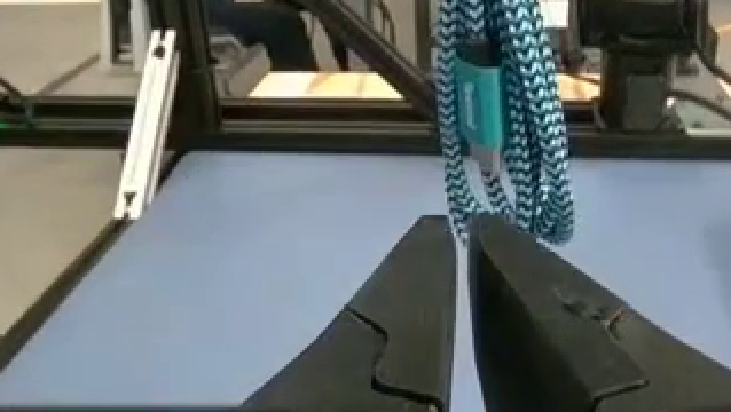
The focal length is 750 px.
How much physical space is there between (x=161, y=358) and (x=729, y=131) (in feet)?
1.40

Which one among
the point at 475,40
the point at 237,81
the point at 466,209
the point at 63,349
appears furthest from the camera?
the point at 237,81

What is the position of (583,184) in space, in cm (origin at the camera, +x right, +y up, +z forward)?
(15.6, 1.6, 53.1)

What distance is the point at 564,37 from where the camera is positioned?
60.0 centimetres

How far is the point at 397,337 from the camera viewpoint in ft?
0.23

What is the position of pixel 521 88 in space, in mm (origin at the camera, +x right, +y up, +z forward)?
(27, 21, 130)

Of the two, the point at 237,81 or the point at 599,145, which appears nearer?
the point at 599,145

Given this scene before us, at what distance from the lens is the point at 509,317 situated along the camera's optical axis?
0.268 feet

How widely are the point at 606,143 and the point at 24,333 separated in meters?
0.41

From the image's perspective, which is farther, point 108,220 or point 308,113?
point 308,113

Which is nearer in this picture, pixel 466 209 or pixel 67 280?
pixel 466 209

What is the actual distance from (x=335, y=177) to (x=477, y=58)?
1.463 ft

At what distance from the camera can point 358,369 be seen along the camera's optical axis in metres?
0.07

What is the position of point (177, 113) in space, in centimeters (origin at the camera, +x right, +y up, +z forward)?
(-15.3, 7.7, 61.8)

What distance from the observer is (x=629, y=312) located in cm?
7.4

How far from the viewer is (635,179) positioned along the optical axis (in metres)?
0.53

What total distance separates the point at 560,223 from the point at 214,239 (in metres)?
0.40

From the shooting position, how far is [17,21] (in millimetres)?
3977

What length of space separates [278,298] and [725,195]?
30.6cm

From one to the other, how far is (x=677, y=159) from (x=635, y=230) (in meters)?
0.11

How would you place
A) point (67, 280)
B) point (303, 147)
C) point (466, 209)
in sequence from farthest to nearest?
point (303, 147) > point (67, 280) > point (466, 209)

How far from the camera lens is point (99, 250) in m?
0.51

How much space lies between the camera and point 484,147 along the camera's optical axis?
13.7 centimetres
